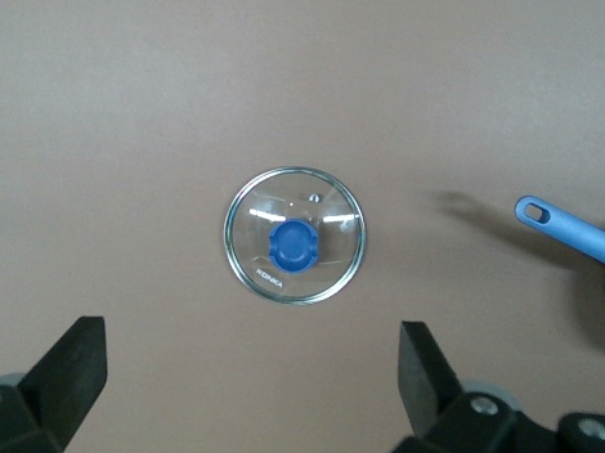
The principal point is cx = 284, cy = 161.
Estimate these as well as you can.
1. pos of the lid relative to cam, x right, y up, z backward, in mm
(11, -77, -564)
